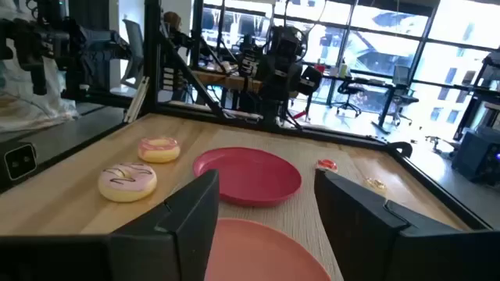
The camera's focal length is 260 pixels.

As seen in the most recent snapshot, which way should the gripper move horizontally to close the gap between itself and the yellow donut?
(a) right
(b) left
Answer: b
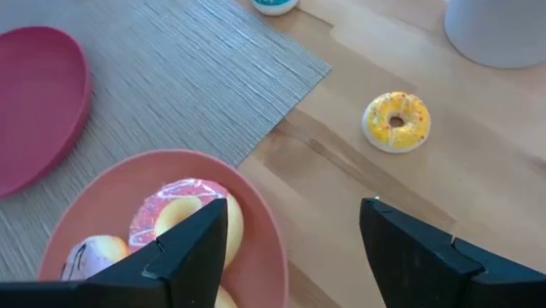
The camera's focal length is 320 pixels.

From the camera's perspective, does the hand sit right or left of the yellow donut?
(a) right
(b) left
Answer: b
